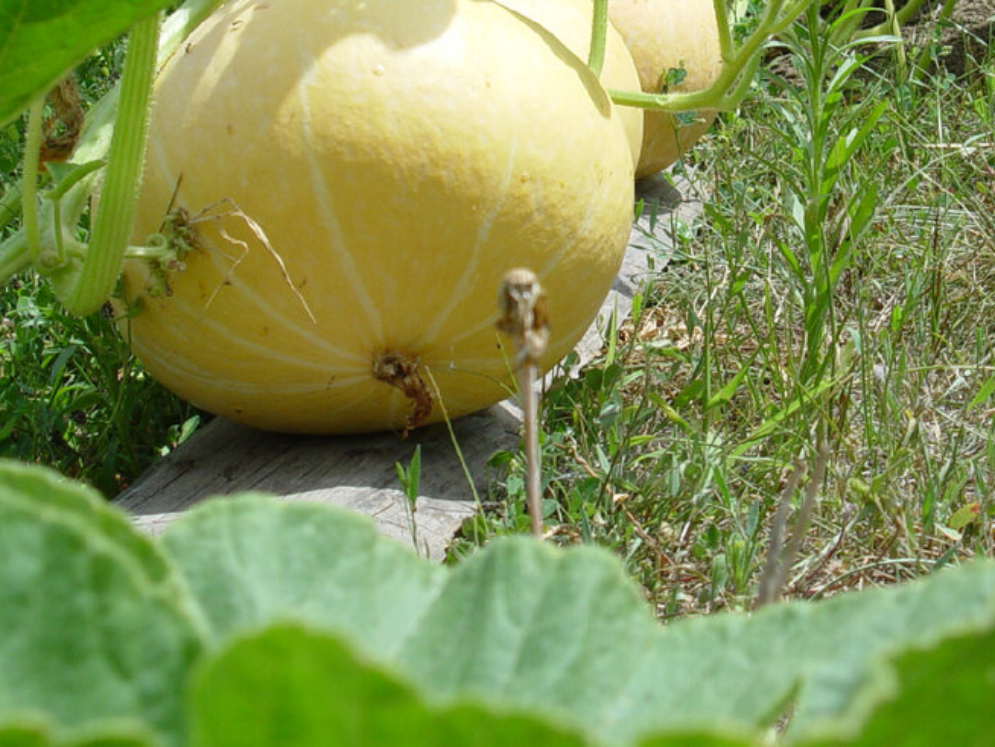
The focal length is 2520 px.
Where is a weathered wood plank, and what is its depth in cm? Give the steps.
Position in the image: (385, 449)
Endpoints: (143, 527), (697, 215)
Size in pixels = √((697 - 143)² + (527 - 215)²) = 636 px
Physical size ≈ 32.7 cm
Distance from the camera = focal length · physical size / size in pixels = 2520 · 32.7 / 636 = 129.6 cm
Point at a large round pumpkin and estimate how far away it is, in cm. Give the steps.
Position in the image: (370, 201)
Endpoints: (133, 333), (594, 78)
Size in pixels = √((594 - 133)² + (333 - 78)²) = 527 px
Physical size ≈ 26.0 cm
Distance from the camera = focal length · physical size / size in pixels = 2520 · 26.0 / 527 = 124.3 cm
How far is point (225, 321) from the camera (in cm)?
123.8
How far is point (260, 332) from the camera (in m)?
1.24
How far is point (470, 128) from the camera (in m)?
1.24
